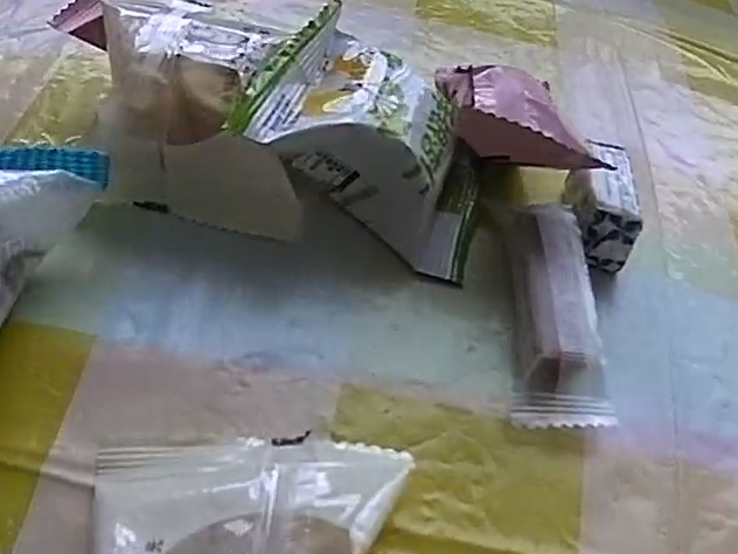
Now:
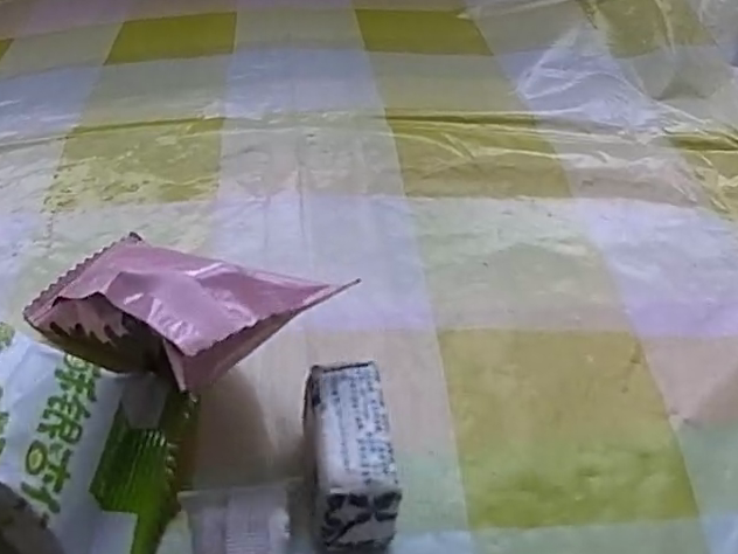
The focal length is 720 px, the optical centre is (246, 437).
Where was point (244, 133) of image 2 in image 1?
[566, 11]
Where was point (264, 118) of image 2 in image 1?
[578, 5]
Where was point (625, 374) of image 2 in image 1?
out of view
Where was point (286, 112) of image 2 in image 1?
[593, 6]
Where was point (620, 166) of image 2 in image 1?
out of view
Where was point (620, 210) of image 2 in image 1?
out of view
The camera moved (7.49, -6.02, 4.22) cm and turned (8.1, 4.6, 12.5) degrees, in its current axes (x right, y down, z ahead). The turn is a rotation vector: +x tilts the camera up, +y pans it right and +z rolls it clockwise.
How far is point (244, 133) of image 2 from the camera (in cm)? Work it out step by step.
Same point in image 1: (566, 11)
Lens distortion: too large to triangulate
Depth ≈ 22.9 cm
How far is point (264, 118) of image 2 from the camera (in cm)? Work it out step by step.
Same point in image 1: (578, 5)
Lens distortion: too large to triangulate
Depth ≈ 23.5 cm
